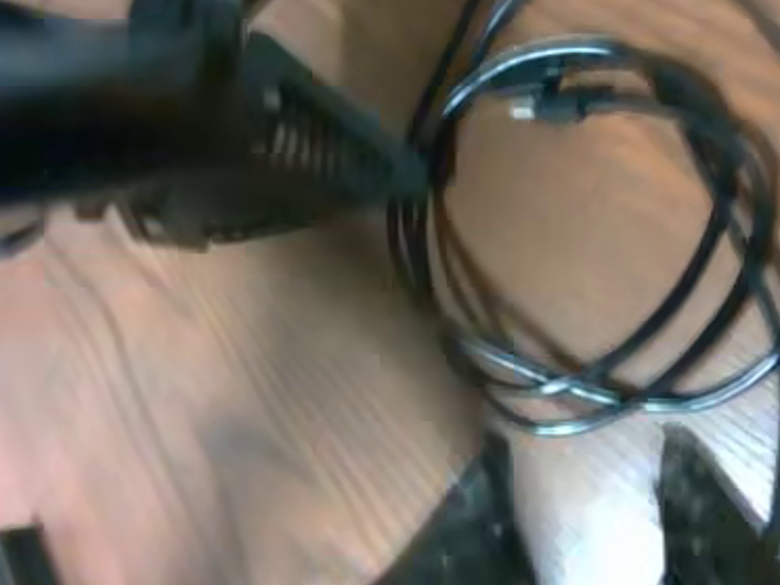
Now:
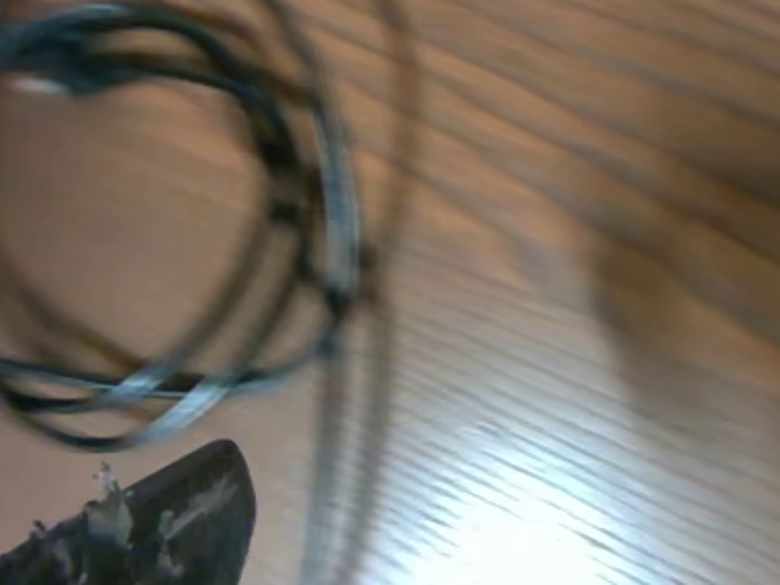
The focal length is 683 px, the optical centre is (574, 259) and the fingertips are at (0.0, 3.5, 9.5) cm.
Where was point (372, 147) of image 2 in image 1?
out of view
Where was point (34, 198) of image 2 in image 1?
[499, 200]
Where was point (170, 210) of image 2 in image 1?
[614, 221]
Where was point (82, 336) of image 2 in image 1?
[525, 323]
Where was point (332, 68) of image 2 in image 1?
[779, 108]
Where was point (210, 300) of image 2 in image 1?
[645, 315]
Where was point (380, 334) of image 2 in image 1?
out of view
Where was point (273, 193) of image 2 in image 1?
[716, 216]
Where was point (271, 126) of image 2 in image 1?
[721, 157]
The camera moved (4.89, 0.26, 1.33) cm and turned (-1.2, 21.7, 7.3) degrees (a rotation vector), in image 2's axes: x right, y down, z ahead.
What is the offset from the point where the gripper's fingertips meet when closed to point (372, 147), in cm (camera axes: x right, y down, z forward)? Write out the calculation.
Same point in image 1: out of view, so can't triangulate
Depth ≈ 19.2 cm
Right of the camera = (x − centre x) × depth ÷ focal length = (372 − 574) × 19.2 ÷ 683 = -5.7 cm
Down from the camera = (y − centre y) × depth ÷ focal length = (147 − 259) × 19.2 ÷ 683 = -3.1 cm
Offset = (right, down, depth) − fingertips = (-5.7, -3.1, 19.2) − (0.0, 3.5, 9.5) = (-5.7, -6.6, 9.7) cm
Would the fingertips close on that exact spot? no
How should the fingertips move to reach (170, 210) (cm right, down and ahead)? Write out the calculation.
Same point in image 1: (614, 221)
Lens distortion: small
With the camera's turn undone = (614, 221) rotated by (1.2, -21.7, -7.3) degrees = (341, 216)
Shift in x = 341 − 170 = 171 px
Pixels from centre = 341 − 574 = -233 px
Depth = (focal length × move right − pixels from centre × move ahead) ÷ shift = (683 × 4.89 − (-233) × 1.33) ÷ 171 = (3339.87 − (-309.89)) ÷ 171 = 3649.76 ÷ 171 = 21.3 cm
Right of the camera = (x − centre x) × depth ÷ focal length = (170 − 574) × 21.3 ÷ 683 = -12.6 cm
Down from the camera = (y − centre y) × depth ÷ focal length = (210 − 259) × 21.3 ÷ 683 = -1.5 cm
Offset = (right, down, depth) − fingertips = (-12.6, -1.5, 21.3) − (0.0, 3.5, 9.5) = (-12.6, -5.0, 11.8) cm
Would the fingertips close on that exact spot? no
